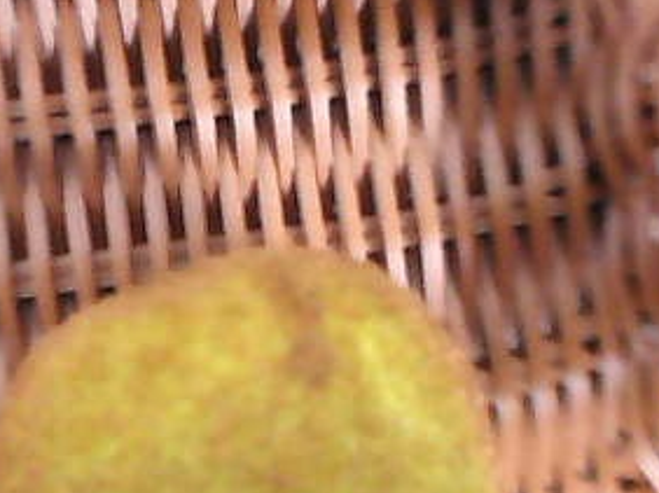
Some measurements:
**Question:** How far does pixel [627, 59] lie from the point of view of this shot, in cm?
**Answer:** Close to 14.1 centimetres.

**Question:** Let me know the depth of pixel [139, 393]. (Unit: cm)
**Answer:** The depth is 9.8 centimetres.

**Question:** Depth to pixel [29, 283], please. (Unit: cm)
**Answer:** Estimated at 14.6 centimetres.

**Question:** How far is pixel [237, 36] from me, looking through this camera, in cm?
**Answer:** 14.6 centimetres from the camera.

